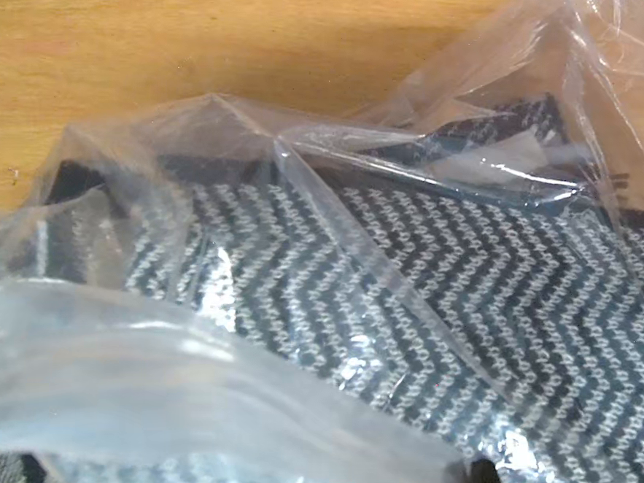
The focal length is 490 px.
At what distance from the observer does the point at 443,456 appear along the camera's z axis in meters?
0.161

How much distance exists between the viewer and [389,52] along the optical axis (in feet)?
1.238

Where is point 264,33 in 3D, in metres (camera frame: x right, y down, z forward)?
(-0.041, -0.150, 0.392)

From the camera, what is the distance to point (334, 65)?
380 millimetres

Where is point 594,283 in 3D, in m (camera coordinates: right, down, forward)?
(0.102, 0.015, 0.168)

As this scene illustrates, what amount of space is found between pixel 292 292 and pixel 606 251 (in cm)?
11.9

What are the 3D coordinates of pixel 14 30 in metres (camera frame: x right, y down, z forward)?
(-0.211, -0.143, 0.412)

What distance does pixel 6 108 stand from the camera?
0.398 m

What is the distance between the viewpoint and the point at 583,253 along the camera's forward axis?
173 mm

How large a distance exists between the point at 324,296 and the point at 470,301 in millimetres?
51

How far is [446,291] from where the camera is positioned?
169 millimetres

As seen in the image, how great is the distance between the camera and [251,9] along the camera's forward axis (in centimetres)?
39.8

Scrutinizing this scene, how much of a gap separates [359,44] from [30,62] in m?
0.231

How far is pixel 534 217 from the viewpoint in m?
0.181

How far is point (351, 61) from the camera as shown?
1.244ft
